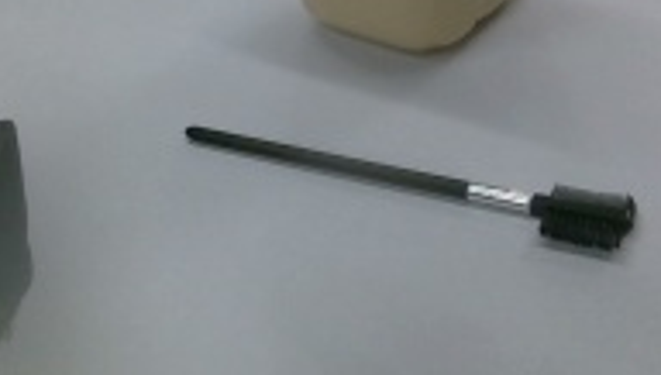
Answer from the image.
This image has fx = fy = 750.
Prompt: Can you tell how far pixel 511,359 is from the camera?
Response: About 0.203 m

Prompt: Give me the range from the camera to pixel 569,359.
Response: About 0.200 m

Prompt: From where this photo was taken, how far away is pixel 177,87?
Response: About 0.319 m

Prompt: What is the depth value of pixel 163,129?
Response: About 0.300 m

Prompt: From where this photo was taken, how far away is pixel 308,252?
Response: About 0.240 m

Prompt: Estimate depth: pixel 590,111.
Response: About 0.266 m

